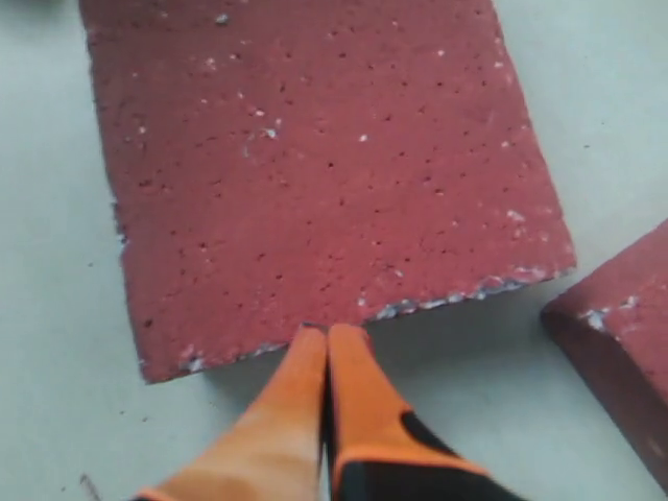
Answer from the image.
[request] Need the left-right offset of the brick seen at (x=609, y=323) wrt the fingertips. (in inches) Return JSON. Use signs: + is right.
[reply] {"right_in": 2.8}
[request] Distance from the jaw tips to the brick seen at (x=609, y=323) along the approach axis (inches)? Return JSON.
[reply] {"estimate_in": 0.5}
